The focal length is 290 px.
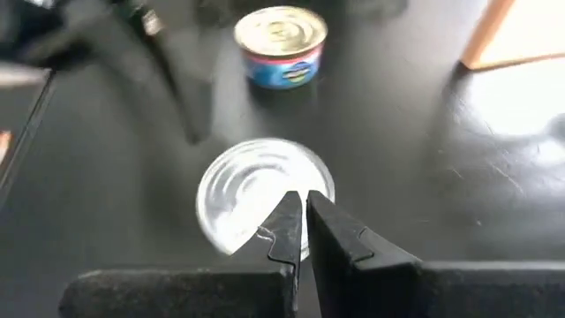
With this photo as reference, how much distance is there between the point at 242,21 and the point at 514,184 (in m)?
0.28

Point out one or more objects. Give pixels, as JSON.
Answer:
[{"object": "ribbed silver lid", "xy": [263, 187]}]

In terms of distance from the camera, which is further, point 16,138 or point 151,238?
point 16,138

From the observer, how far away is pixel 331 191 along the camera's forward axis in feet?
0.72

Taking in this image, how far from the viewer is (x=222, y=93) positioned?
11.41 inches

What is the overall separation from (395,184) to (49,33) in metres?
0.24

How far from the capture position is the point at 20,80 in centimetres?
31.0

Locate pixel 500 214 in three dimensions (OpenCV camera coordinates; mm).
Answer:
(161, 42, 210)

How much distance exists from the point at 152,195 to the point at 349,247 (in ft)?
0.64

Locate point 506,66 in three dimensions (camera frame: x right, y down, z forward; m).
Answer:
(0.244, -0.098, 0.309)

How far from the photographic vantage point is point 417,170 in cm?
23.3

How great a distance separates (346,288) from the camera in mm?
61

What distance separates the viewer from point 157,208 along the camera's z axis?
0.707ft

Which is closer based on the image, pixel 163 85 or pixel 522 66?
pixel 163 85

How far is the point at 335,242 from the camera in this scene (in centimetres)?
6.8

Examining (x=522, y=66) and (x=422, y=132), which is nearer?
(x=422, y=132)

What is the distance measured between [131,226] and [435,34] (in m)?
0.38

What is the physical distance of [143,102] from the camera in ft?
0.94
